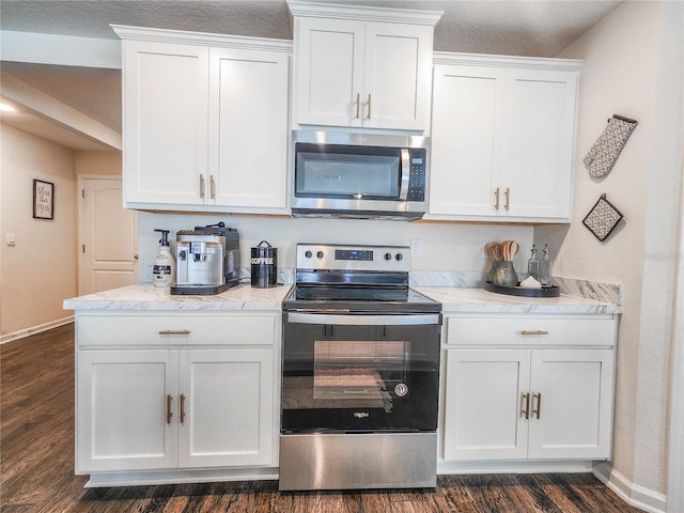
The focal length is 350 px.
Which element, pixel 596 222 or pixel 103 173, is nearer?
pixel 596 222

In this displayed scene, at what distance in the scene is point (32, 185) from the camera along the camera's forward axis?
4051 mm

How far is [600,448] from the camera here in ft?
5.70

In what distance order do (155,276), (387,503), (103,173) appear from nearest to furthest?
(387,503) < (155,276) < (103,173)

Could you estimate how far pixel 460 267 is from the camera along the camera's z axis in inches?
91.0

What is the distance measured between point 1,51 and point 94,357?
6.44ft

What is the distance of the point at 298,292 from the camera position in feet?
6.24

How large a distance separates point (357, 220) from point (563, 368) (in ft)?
4.51

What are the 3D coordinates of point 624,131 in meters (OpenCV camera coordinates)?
(1.38, -0.61, 1.69)

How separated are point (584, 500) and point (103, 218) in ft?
18.8

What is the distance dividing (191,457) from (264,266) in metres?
1.00

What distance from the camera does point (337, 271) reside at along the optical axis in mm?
2135

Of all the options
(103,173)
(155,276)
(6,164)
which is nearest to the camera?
(155,276)

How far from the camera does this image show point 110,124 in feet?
13.1

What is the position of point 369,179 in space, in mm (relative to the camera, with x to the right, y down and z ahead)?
(147, -419, 1881)

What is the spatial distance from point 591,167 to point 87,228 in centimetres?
568

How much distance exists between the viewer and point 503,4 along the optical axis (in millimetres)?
1749

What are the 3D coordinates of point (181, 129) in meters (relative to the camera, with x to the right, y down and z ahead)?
(-0.85, -0.67, 1.83)

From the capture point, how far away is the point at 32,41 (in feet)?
6.85

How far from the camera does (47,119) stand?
3.31m

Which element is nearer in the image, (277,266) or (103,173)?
(277,266)

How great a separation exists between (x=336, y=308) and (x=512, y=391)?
0.98 metres
